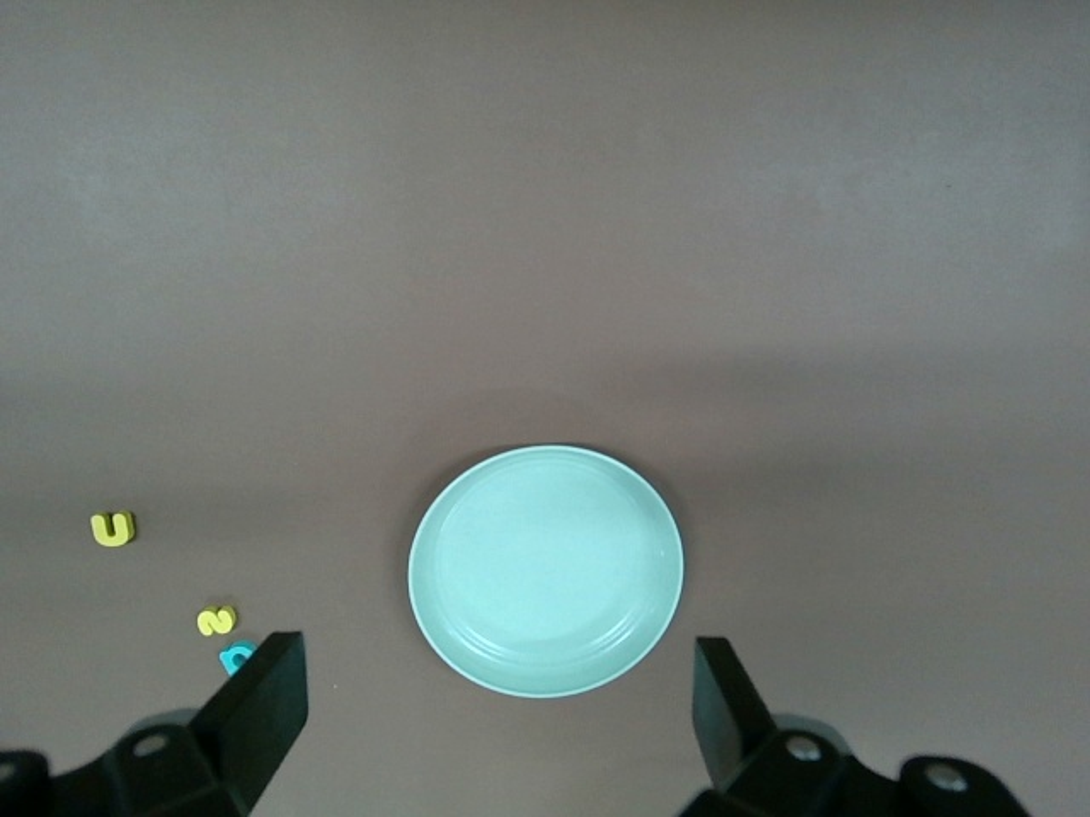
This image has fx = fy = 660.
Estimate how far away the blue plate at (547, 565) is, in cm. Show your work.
Real size ≈ 19.7 cm
Edges: (409, 571), (682, 571)
Apparent size = 682 - 409 = 273 px
Distance = focal length * real size / apparent size = 660 * 19.7 / 273 = 47.6 cm
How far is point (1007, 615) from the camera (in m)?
0.54
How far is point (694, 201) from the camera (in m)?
0.45
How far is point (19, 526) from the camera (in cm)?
46.3
